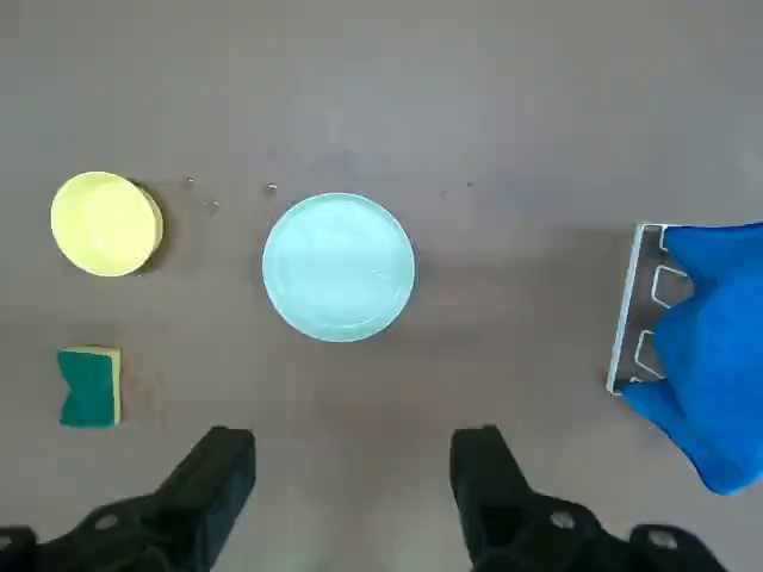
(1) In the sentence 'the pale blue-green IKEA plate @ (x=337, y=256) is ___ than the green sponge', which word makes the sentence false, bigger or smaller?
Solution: smaller
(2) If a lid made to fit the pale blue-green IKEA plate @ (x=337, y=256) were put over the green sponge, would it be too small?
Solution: no
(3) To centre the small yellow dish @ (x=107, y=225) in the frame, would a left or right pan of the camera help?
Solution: left
